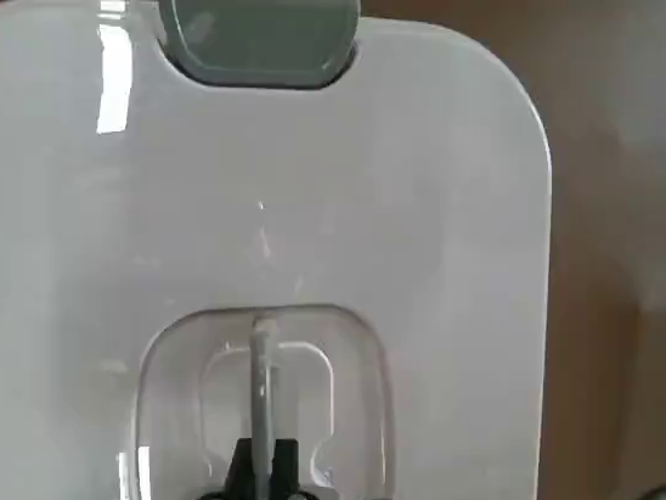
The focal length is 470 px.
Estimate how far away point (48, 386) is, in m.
0.152
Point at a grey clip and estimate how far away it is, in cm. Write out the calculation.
Position in the image: (259, 37)
Edges: (163, 45), (354, 45)
Span in the image = 354 - 163 = 191 px
Physical span ≈ 6.1 cm
Depth = focal length × physical span / span in the image = 470 × 6.1 / 191 = 15.0 cm
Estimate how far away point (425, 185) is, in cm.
16.9
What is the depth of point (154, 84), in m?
0.146
